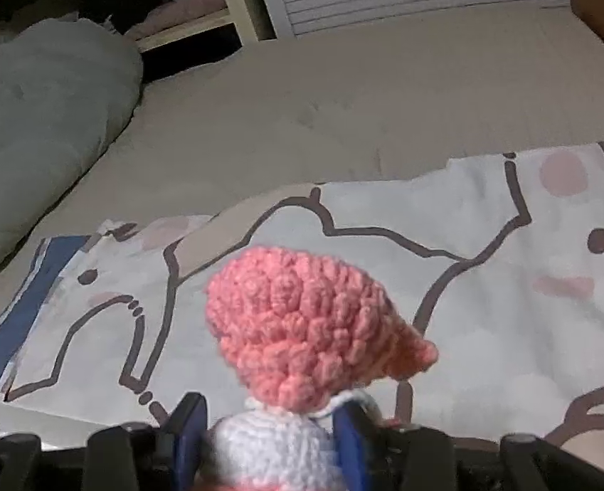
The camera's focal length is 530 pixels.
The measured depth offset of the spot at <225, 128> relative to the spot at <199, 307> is 12.8 inches.
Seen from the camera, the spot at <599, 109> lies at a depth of 20.9 inches.
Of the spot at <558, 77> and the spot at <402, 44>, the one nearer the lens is the spot at <558, 77>.
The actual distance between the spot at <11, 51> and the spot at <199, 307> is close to 33.9 inches.
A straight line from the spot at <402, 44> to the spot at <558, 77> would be 12.2 inches long.
